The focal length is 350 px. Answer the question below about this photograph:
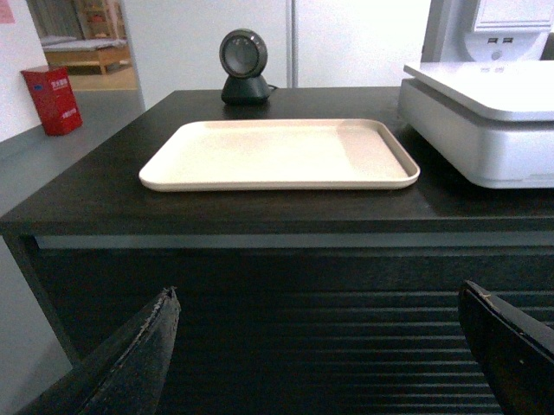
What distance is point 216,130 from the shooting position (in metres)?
0.54

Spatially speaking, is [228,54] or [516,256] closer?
[516,256]

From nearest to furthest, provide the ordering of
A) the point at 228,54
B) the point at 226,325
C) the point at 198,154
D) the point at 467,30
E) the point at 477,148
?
the point at 477,148, the point at 226,325, the point at 198,154, the point at 467,30, the point at 228,54

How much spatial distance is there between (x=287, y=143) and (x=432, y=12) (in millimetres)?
382

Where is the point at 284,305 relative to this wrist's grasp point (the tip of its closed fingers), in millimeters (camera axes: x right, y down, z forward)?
(-10, 68, 248)

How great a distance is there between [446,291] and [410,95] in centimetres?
28.0

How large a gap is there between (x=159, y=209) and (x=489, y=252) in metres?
0.31

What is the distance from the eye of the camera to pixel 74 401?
0.206 feet

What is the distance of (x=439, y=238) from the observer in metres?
0.32

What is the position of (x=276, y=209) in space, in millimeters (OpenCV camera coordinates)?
(-8, -5, 329)

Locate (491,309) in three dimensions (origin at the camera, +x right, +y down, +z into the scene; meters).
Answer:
(0.051, 0.024, 0.086)

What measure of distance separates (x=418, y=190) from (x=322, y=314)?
159 mm

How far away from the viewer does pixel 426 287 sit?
33.7 centimetres

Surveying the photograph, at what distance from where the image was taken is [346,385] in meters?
0.41

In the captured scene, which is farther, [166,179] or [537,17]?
[537,17]

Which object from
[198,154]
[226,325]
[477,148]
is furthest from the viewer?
[198,154]

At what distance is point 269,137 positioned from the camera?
1.651ft

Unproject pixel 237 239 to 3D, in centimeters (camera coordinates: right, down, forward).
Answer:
(-4.5, 2.3, 33.0)

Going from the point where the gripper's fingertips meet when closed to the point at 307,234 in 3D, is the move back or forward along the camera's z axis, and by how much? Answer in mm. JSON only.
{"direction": "forward", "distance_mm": 223}

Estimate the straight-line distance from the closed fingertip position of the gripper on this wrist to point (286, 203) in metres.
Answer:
0.24

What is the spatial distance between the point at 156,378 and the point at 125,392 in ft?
0.03

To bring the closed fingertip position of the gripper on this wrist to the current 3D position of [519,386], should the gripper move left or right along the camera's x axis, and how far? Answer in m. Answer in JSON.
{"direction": "right", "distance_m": 0.040}

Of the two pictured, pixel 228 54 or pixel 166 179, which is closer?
pixel 166 179

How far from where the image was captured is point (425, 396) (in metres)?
0.42

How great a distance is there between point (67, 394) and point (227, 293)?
0.28 m

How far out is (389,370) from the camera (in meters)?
0.40

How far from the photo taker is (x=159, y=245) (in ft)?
1.11
